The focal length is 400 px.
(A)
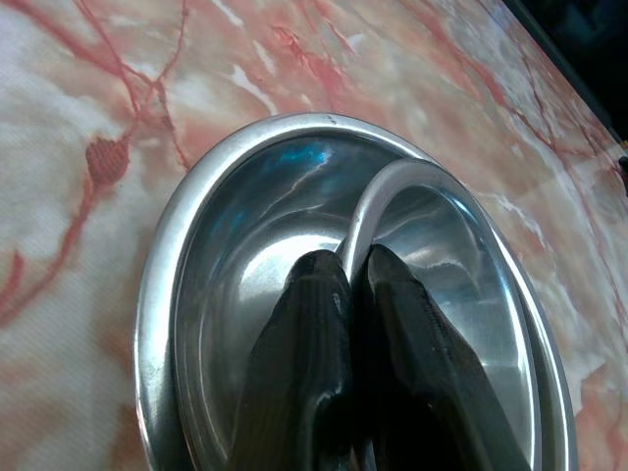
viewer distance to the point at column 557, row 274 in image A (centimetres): 32
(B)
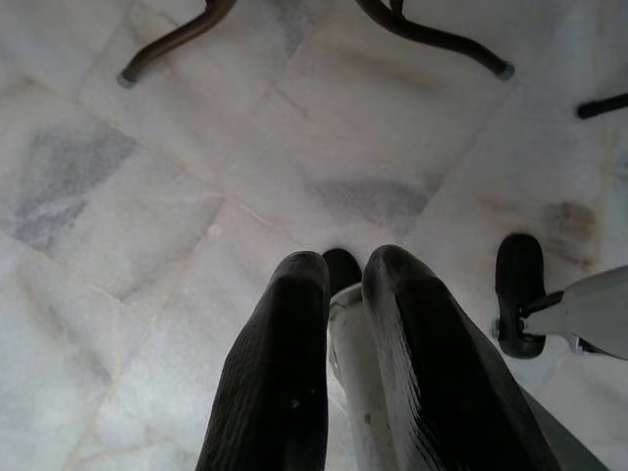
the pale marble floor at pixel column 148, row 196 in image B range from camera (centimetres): 67
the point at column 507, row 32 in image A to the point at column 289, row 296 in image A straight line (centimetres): 68
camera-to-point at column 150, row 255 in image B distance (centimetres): 66
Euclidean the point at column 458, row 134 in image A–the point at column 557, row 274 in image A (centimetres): 14
